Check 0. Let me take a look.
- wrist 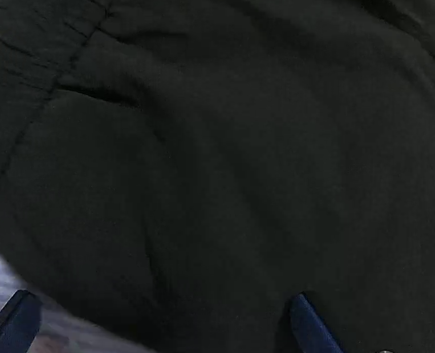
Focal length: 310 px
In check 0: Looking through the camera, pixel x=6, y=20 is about 8.3 cm away.
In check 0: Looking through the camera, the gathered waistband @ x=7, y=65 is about 8.3 cm away.
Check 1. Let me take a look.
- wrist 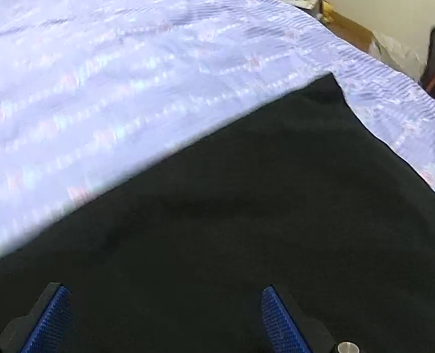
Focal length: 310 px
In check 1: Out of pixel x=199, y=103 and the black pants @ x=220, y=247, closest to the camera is the black pants @ x=220, y=247.
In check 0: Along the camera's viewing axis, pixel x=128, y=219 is 9.2 cm out.
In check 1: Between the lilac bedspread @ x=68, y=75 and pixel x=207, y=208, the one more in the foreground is pixel x=207, y=208.
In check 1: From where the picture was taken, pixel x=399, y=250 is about 20.3 cm away.
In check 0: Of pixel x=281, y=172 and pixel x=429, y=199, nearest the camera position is pixel x=281, y=172.
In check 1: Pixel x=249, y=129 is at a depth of 26.5 cm.
